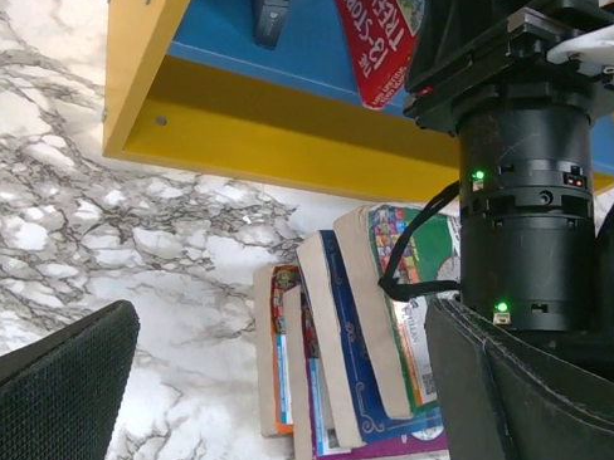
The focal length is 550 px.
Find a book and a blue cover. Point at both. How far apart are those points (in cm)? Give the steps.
Book: at (273, 277), depth ≈ 43.3 cm
Blue cover: at (381, 427), depth ≈ 35.4 cm
Gap in the image plane ≈ 12.0 cm
Depth gap = 43.3 - 35.4 = 7.9 cm
Distance = sqrt(gap in the image plane^2 + depth gap^2) = sqrt(12.0^2 + 7.9^2) = 14.4 cm
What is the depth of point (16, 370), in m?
0.093
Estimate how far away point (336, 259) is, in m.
0.375
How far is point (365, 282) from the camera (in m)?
0.338
